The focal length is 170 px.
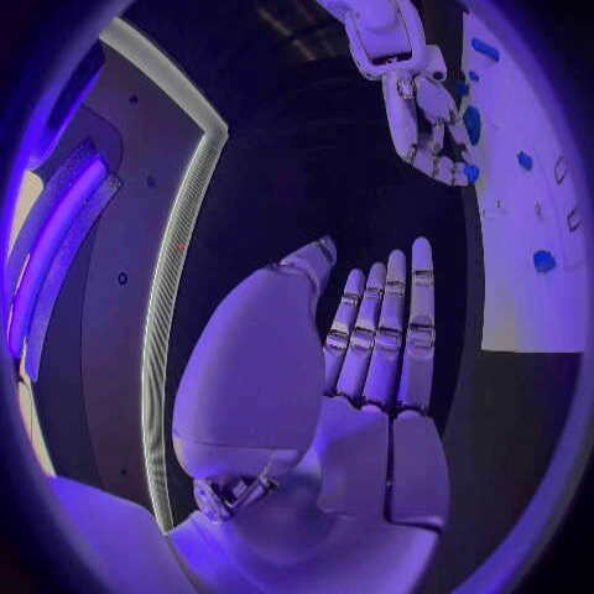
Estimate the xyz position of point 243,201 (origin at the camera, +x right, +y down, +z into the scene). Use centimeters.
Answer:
(-30.4, -41.3, 81.3)

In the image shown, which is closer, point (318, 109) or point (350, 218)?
point (350, 218)

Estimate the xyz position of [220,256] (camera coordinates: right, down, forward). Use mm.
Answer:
(-400, -164, 785)

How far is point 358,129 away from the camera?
0.64 metres

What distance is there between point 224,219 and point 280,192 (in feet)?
1.14

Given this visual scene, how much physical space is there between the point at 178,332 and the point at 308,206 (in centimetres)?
88.7

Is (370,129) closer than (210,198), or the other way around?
(370,129)

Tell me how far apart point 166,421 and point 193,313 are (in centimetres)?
63.3

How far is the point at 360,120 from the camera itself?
64.3 cm

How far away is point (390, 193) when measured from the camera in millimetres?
533

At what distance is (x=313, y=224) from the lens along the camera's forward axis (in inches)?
24.64

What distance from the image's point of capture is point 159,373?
77.2cm

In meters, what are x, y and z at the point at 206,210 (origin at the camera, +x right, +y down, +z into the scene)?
(-0.616, -0.454, 0.946)

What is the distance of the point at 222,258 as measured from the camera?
780 millimetres

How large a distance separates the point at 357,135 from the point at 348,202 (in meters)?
0.35

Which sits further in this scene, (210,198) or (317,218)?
(210,198)

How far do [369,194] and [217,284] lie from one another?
739 mm

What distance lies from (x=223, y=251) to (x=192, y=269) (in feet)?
0.87

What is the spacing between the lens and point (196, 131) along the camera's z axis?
967mm

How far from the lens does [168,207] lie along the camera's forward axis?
2.862 ft

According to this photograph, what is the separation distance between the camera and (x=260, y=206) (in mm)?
754
